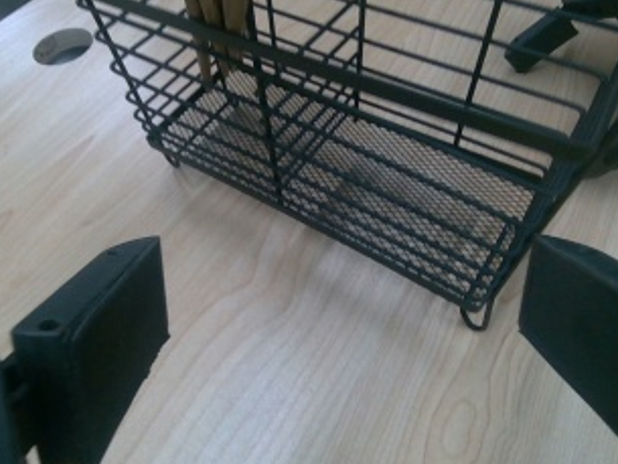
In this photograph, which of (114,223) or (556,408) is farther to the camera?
(114,223)

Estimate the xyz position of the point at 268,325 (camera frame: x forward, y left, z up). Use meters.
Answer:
(0.220, 0.020, -0.047)

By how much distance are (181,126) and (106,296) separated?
8.08 inches

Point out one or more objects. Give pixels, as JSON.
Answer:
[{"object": "basket", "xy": [353, 142]}, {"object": "sticks", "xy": [215, 21]}]

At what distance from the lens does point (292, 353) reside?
0.212 metres

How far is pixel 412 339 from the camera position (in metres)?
0.212

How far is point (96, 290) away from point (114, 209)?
21.2 centimetres

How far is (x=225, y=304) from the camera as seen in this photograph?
22.7 centimetres

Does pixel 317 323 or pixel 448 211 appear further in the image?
pixel 448 211

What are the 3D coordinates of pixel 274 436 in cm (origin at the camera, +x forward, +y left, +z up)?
(19.2, 1.5, -9.0)

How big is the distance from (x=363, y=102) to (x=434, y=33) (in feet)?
0.315

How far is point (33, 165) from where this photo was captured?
288 millimetres

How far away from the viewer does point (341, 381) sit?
204 mm

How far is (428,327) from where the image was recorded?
215 millimetres

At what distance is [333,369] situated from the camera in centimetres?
20.7

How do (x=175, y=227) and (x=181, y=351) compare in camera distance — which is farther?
(x=175, y=227)

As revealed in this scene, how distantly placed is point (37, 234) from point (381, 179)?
20.9cm

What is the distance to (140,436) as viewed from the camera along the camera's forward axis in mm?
194
